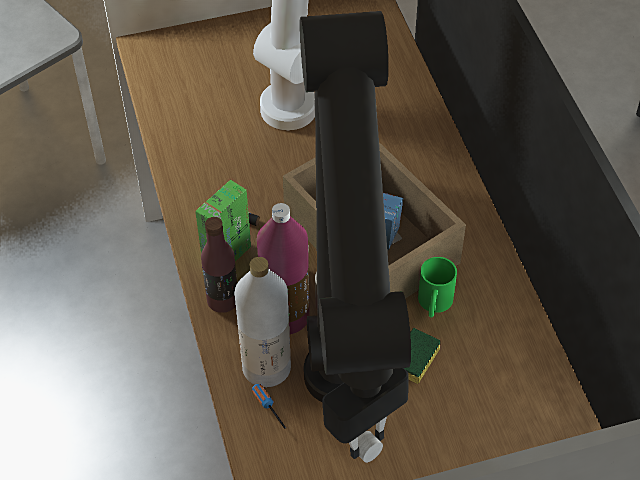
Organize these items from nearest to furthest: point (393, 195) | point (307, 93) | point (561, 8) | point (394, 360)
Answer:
point (394, 360)
point (393, 195)
point (307, 93)
point (561, 8)

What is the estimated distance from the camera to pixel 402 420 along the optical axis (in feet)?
7.05

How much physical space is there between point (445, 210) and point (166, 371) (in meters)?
1.00

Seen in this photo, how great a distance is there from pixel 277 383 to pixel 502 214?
75.2 cm

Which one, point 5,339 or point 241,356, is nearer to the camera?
point 241,356

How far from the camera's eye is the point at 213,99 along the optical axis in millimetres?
2625

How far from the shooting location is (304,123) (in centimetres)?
256.3

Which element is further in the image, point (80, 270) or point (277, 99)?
point (80, 270)

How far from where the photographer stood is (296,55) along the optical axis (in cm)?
240.9

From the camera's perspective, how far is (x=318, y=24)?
5.020ft

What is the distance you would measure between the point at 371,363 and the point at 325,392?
2.184ft

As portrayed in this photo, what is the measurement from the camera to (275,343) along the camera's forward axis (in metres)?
2.09

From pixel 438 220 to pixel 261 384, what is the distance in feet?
1.51

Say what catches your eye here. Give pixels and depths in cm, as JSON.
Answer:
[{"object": "screwdriver", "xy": [265, 399], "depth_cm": 215.3}, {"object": "bottle", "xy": [288, 261], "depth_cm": 208.1}]

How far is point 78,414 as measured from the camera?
2.92 metres

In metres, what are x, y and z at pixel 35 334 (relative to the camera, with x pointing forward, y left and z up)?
(3.053, 0.708, -0.235)

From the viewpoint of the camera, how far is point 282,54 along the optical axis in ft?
7.95

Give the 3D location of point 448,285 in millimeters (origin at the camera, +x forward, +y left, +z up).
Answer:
(2224, -233, -83)
